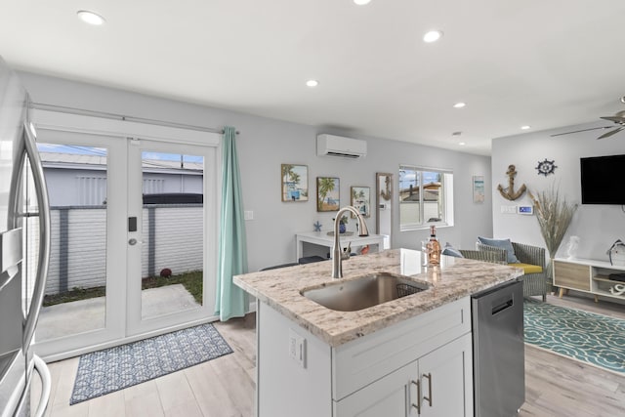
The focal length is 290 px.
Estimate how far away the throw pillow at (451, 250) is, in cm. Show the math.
Edge pixels: (445, 243), (463, 257)
Actual size ≈ 24.3 cm
Apparent size = √((463 − 445)² + (257 − 243)²) = 23 px
Depth = focal length × actual size / apparent size = 290 × 24.3 / 23 = 306.4 cm
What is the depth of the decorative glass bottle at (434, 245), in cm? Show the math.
Edge pixels: (434, 225), (433, 265)
Actual size ≈ 25.9 cm
Apparent size = √((434 − 433)² + (265 − 225)²) = 40 px
Depth = focal length × actual size / apparent size = 290 × 25.9 / 40 = 187.8 cm
